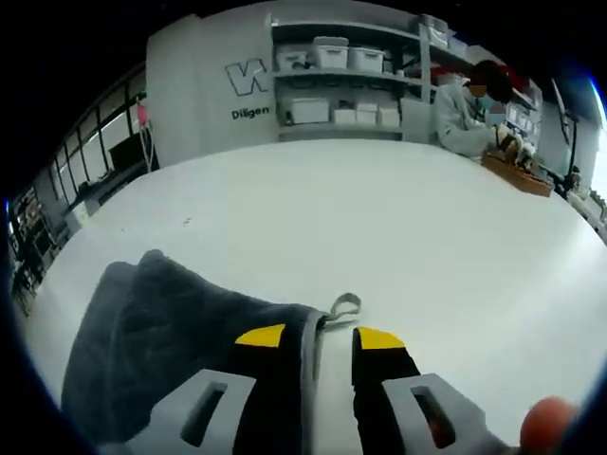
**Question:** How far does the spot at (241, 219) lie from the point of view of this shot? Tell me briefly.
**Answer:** Depth: 27.9 cm.

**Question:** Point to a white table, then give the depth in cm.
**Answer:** (398, 227), 24.4 cm

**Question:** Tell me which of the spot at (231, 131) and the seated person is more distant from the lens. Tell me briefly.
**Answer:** The spot at (231, 131), I'd say.

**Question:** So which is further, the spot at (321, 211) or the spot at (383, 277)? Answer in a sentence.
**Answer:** It would be the spot at (321, 211).

